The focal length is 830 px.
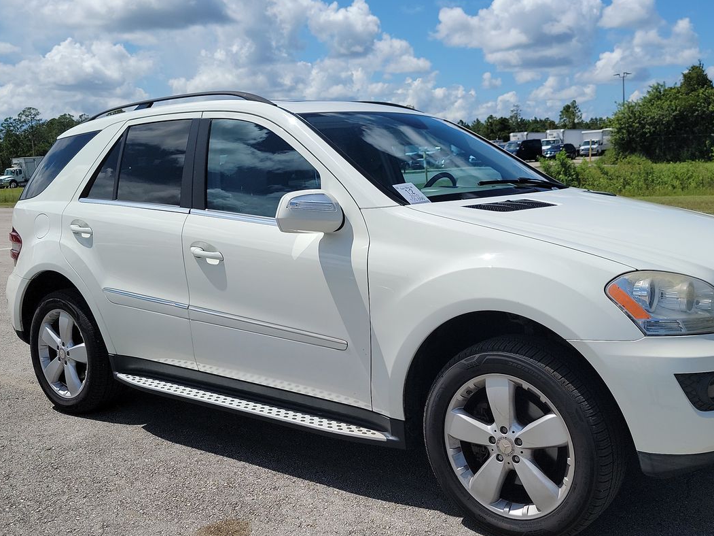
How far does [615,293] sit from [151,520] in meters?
2.24

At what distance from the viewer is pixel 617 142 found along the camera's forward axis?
182ft

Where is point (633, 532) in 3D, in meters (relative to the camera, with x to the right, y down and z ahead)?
(1.13, 1.08, 3.34)

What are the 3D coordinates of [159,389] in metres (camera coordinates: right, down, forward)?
(-1.06, 0.65, 4.53)

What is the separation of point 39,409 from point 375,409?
9.32 feet

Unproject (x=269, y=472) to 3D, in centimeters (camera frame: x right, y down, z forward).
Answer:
(-44, 103, 424)

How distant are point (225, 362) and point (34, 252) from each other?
1.81 metres

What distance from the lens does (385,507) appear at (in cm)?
374

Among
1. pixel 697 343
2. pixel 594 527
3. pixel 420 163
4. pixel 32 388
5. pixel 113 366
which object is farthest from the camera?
pixel 32 388

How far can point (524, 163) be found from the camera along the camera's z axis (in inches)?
194

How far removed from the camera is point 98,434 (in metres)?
4.96

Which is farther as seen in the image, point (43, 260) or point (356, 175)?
point (43, 260)

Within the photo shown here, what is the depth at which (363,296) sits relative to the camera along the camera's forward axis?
11.7 ft

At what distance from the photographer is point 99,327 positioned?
493 centimetres

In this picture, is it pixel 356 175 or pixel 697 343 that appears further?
pixel 356 175

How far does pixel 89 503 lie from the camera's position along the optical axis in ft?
13.0

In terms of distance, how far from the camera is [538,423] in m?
3.11

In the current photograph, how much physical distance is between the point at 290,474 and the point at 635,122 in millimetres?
54119

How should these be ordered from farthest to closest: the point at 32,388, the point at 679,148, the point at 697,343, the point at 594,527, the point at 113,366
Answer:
the point at 679,148 > the point at 32,388 > the point at 113,366 > the point at 594,527 > the point at 697,343

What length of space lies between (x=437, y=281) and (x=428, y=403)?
0.51 m

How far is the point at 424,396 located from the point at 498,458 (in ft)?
1.57

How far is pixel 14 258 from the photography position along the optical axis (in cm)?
571
